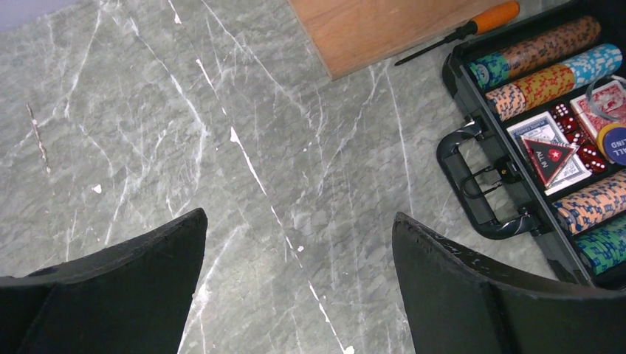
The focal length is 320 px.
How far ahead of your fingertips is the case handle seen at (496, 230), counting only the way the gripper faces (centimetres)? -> About 10.5cm
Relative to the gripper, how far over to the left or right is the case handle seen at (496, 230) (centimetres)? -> Right 21.6cm
